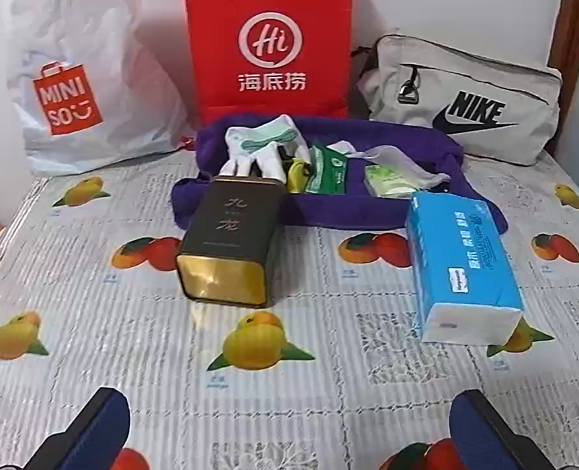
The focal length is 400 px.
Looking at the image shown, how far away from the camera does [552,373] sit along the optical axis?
0.296 metres

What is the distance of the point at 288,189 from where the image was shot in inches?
17.74

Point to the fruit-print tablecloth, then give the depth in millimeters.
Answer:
[296, 367], 311 millimeters

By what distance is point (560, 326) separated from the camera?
34.0 centimetres

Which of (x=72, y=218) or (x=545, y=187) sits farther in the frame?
(x=545, y=187)

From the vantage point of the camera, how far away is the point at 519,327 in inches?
13.46

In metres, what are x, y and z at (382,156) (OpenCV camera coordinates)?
(0.122, -0.105, 0.510)

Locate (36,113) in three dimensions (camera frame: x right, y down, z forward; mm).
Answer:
(-349, -180, 455)

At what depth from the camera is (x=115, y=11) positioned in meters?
0.400

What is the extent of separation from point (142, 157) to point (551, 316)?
582 millimetres

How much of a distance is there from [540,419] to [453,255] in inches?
6.64

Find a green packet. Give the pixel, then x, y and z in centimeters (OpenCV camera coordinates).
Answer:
(328, 167), at (5.0, -8.7, 50.3)

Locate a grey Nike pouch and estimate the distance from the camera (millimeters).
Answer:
[464, 97], 546 millimeters

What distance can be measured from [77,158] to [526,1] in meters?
0.861

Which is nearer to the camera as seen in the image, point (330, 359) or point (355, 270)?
point (330, 359)

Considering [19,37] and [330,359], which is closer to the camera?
[330,359]

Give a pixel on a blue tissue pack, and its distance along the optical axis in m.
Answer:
[460,265], 0.323 m

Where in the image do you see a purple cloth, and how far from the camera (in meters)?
(348, 213), 0.431 meters

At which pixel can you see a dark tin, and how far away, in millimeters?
[232,238], 336 millimeters

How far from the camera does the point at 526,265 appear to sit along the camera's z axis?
40.5 centimetres

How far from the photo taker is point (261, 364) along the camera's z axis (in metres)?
0.313

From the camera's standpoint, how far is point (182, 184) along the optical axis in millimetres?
429

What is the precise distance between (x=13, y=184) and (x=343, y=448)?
2.675 feet
